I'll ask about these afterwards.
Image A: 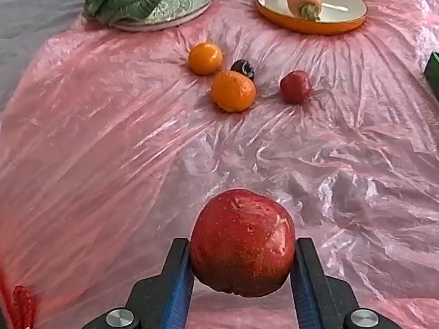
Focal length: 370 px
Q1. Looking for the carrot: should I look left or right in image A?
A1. right

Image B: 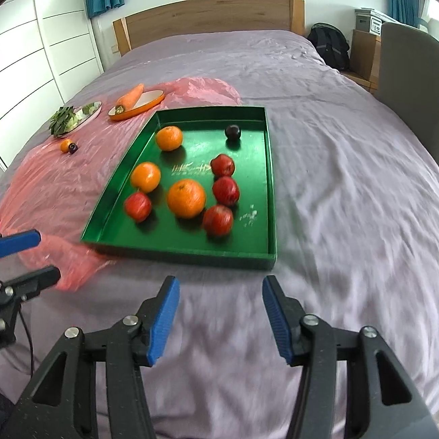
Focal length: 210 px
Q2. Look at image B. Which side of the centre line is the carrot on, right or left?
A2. left

